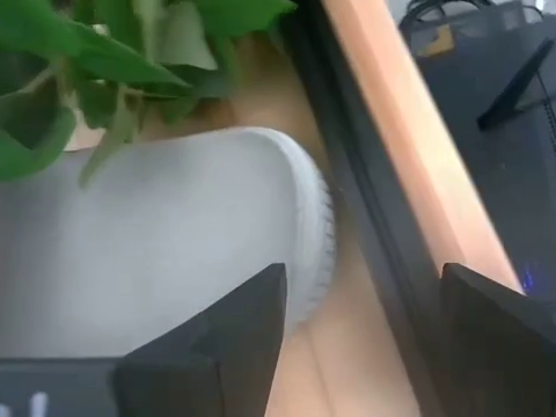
### Which side of the grey slide at column 101, row 261 is its near side to the gripper, right or left, as the camera sees it? Answer in JSON.
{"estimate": "right"}

### If the robot grabbed at the view's centre and missed the plant at column 111, row 58, on which side of the plant at column 111, row 58 did that attempt land, right or left? Answer in JSON.
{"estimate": "right"}

### Tapping the plant at column 111, row 58 on its right edge sends it which way, toward the centre or away from the centre of the image? Answer in JSON.
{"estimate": "away from the centre"}

